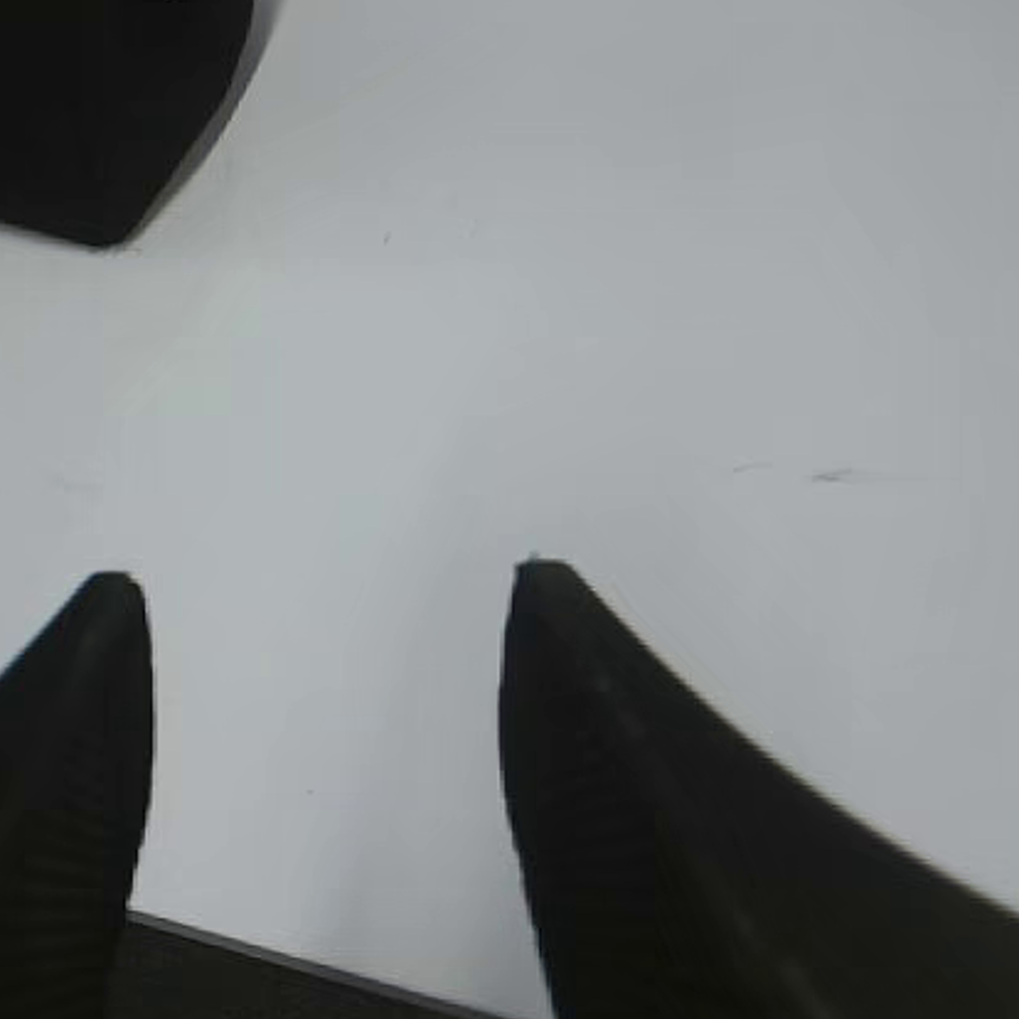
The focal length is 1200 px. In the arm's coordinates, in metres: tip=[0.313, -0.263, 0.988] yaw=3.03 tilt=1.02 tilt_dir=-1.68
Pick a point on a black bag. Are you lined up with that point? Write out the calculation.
Black bag: pixel (23, 38)
Going straight down, the gripper lands at: (313, 1003)
Offset right in the image ≈ -0.090 m
Offset up in the image ≈ 0.264 m
Image right, in the arm's axes = (cos(yaw), sin(yaw)) = (cos(3.03), sin(3.03)) = (-0.994, 0.111)
Image up, in the arm's axes = (-sin(yaw), cos(yaw)) = (-0.111, -0.994)
Move = offset right × image right + offset up × image up = -0.090 × (-0.994, 0.111) + 0.264 × (-0.111, -0.994) = (0.060, -0.272) m
Goal = tip + move = (0.313, -0.263) + (0.060, -0.272) = (0.373, -0.535) m
Distance to move = √(0.060² + (-0.272)²) = 0.279 m
Lined up (within 0.02 m)? 0.279 ≥ 0.02, so no
